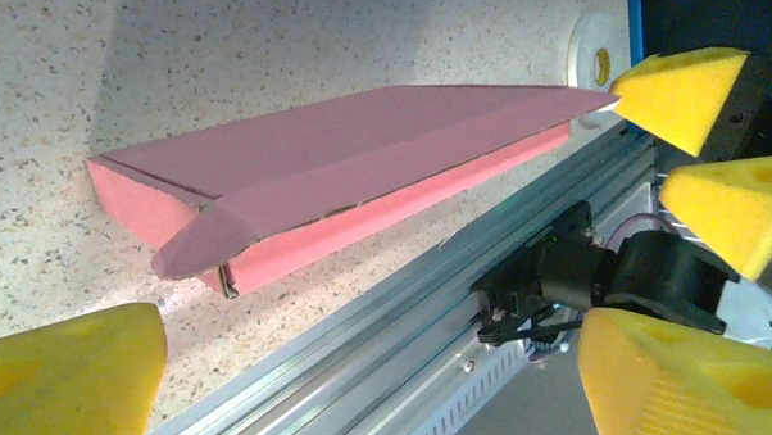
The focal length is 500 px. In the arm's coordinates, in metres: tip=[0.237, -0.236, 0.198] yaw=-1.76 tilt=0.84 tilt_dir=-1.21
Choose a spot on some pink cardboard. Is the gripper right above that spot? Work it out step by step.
Pink cardboard: pixel (290, 185)
Spot straight below the gripper: (234, 268)
Offset right in the image ≈ 0.012 m
Offset up in the image ≈ 0.022 m
Image right, in the arm's axes = (cos(yaw), sin(yaw)) = (cos(-1.76), sin(-1.76)) = (-0.188, -0.982)
Image up, in the arm's axes = (-sin(yaw), cos(yaw)) = (0.982, -0.188)
Move = offset right × image right + offset up × image up = 0.012 × (-0.188, -0.982) + 0.022 × (0.982, -0.188) = (0.019, -0.016) m
Goal = tip + move = (0.237, -0.236) + (0.019, -0.016) = (0.256, -0.252) m
Distance to move = √(0.019² + (-0.016)²) = 0.025 m
Lined up (within 0.02 m)? 0.025 ≥ 0.02, so no
